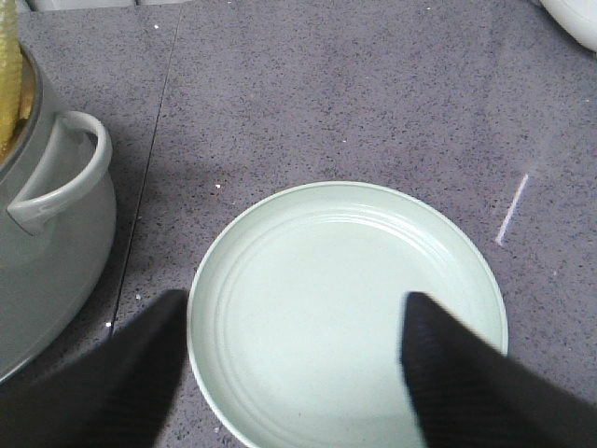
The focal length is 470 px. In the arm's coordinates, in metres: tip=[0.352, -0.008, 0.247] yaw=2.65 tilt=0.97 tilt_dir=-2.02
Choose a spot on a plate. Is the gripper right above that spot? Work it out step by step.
Plate: at (301, 285)
Where the gripper would land: (308, 437)
Offset right in the image ≈ -0.005 m
Offset up in the image ≈ 0.097 m
Image right, in the arm's axes = (cos(yaw), sin(yaw)) = (cos(2.65), sin(2.65)) = (-0.882, 0.472)
Image up, in the arm's axes = (-sin(yaw), cos(yaw)) = (-0.472, -0.882)
Move = offset right × image right + offset up × image up = -0.005 × (-0.882, 0.472) + 0.097 × (-0.472, -0.882) = (-0.041, -0.088) m
Target = tip + move = (0.352, -0.008) + (-0.041, -0.088) = (0.311, -0.096) m
Distance to move = √((-0.041)² + (-0.088)²) = 0.097 m
Lined up (within 0.02 m)? 0.097 ≥ 0.02, so no
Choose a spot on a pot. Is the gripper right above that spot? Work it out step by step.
Pot: at (57, 190)
Where the gripper would land: (308, 437)
Offset right in the image ≈ -0.123 m
Offset up in the image ≈ 0.095 m
Image right, in the arm's axes = (cos(yaw), sin(yaw)) = (cos(2.65), sin(2.65)) = (-0.882, 0.472)
Image up, in the arm's axes = (-sin(yaw), cos(yaw)) = (-0.472, -0.882)
Move = offset right × image right + offset up × image up = -0.123 × (-0.882, 0.472) + 0.095 × (-0.472, -0.882) = (0.064, -0.142) m
Target = tip + move = (0.352, -0.008) + (0.064, -0.142) = (0.416, -0.150) m
Distance to move = √(0.064² + (-0.142)²) = 0.156 m
Lined up (within 0.02 m)? 0.156 ≥ 0.02, so no
